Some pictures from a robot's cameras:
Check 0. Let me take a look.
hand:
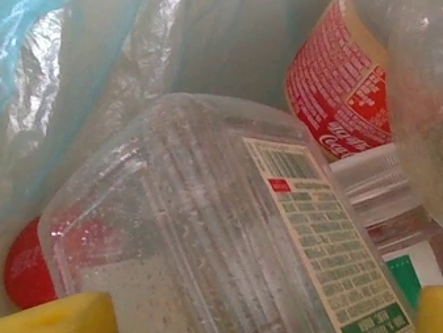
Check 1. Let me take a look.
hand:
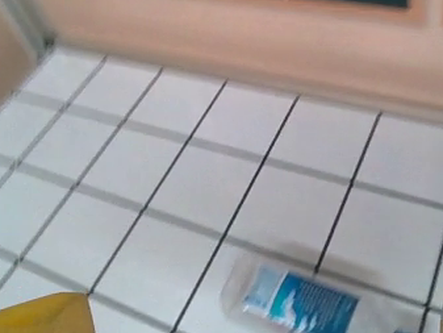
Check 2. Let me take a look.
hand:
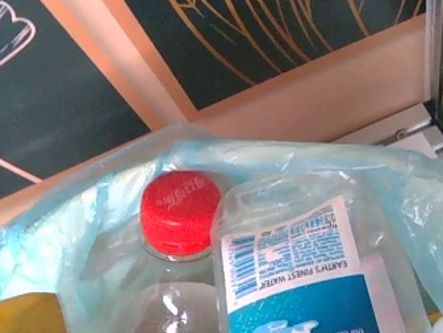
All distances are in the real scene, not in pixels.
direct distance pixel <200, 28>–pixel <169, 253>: 22 cm
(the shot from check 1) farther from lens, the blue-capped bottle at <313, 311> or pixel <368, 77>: Pixel <368, 77>
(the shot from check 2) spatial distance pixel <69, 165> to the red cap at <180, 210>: 29 cm
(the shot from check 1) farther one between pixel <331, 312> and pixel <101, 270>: Pixel <101, 270>
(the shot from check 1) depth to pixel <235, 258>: 51 cm
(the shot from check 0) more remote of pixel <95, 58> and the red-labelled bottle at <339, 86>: The red-labelled bottle at <339, 86>
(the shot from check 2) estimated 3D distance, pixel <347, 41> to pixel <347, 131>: 13 cm
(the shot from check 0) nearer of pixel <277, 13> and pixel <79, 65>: Pixel <79, 65>
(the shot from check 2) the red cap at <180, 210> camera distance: 19 cm
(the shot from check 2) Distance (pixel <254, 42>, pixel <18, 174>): 23 cm
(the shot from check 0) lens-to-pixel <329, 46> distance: 16 cm
